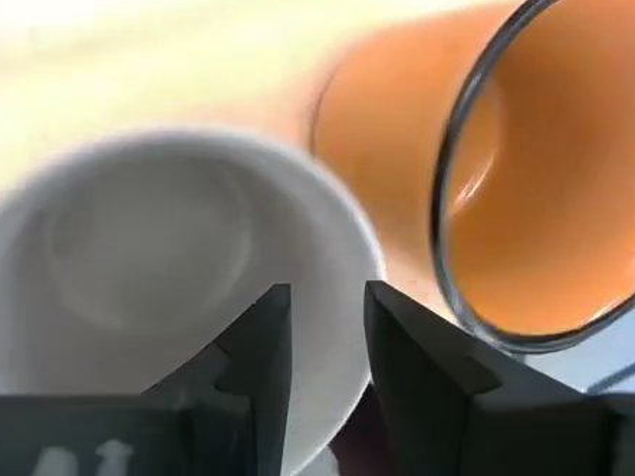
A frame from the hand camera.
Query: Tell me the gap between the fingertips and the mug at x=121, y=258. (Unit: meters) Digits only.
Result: 0.104
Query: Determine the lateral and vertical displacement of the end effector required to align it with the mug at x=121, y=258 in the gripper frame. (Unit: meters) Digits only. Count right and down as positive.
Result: [-0.074, 0.020]
